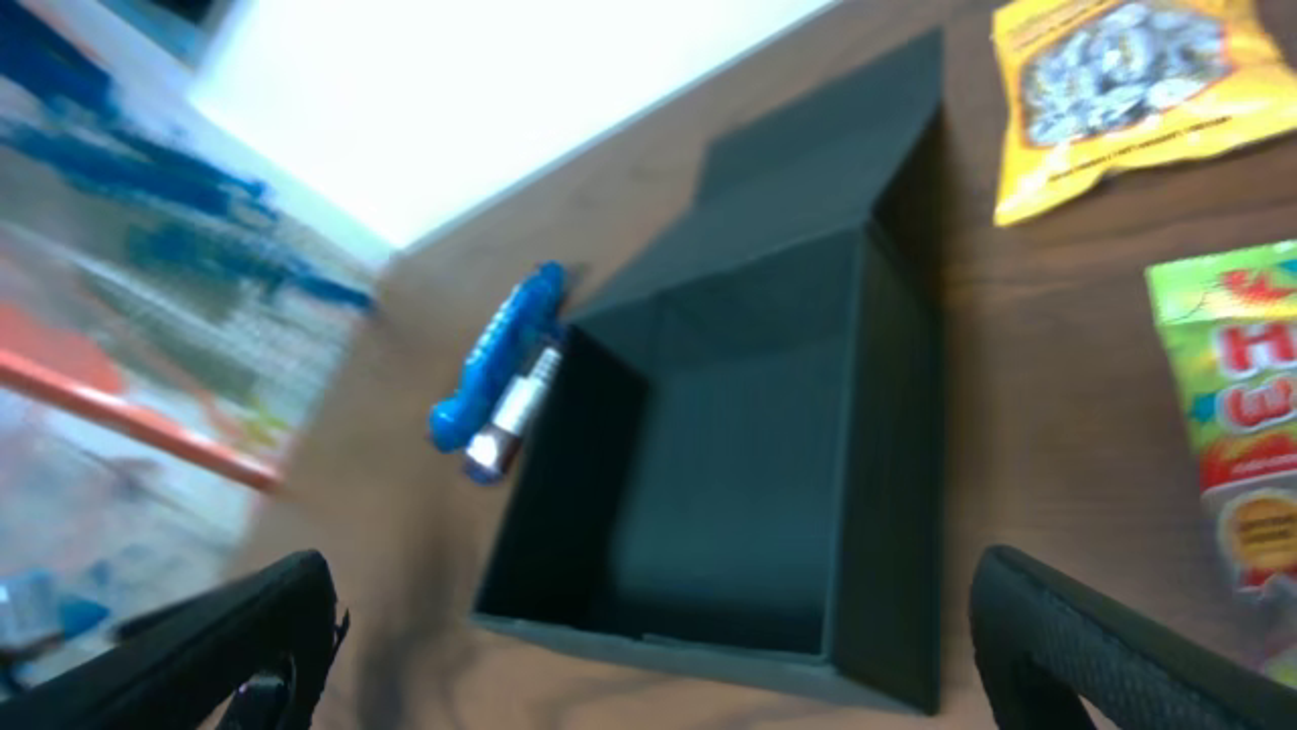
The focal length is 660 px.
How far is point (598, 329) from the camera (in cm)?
40.5
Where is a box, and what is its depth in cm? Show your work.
Pixel: (718, 548)
Endpoints: (562, 366), (939, 373)
Size in the image = sqrt((939 - 562)^2 + (373 - 366)^2) = 377 px
True size: about 20.9 cm
Distance from the camera = focal length * true size / size in the image = 660 * 20.9 / 377 = 36.6 cm
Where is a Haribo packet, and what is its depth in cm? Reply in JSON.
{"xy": [1150, 82], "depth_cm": 27.6}
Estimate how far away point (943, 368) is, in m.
0.307
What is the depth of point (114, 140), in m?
0.865
